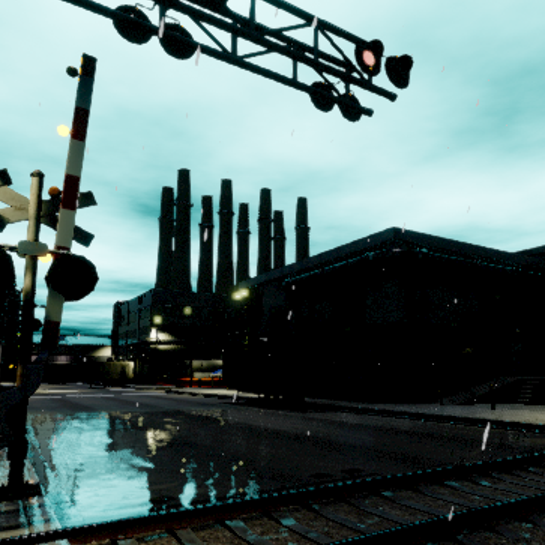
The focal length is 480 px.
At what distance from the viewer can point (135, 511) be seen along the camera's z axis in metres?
7.38

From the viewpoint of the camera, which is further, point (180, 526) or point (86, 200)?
point (86, 200)

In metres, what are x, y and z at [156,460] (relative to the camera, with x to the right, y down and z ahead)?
(-2.78, 4.67, 11.74)

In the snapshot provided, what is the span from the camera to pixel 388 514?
21.0ft

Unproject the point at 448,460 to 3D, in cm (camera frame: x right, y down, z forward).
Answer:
(428, 458, 1095)

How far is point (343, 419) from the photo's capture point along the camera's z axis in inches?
825

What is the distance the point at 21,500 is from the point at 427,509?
19.5 feet

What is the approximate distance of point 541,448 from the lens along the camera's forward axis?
12.4m

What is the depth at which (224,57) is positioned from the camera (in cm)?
953

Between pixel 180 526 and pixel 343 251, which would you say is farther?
pixel 343 251

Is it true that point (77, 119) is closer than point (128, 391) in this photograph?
Yes

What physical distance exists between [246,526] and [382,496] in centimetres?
242

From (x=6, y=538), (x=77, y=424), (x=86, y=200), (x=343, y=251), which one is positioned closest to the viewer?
(x=6, y=538)

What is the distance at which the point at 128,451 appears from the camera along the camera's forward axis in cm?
1320

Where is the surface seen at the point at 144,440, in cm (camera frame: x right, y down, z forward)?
(-396, 540, 1521)

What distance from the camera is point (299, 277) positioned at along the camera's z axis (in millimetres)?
37003

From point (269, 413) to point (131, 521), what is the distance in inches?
765

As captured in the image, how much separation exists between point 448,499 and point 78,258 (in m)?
7.03

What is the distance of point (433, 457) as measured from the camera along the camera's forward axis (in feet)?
37.3

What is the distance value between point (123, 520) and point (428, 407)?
21259mm

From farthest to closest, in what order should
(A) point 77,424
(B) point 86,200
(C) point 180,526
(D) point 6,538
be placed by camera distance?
1. (A) point 77,424
2. (B) point 86,200
3. (C) point 180,526
4. (D) point 6,538

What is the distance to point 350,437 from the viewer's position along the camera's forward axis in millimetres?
15121

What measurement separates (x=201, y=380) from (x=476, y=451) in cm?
4935
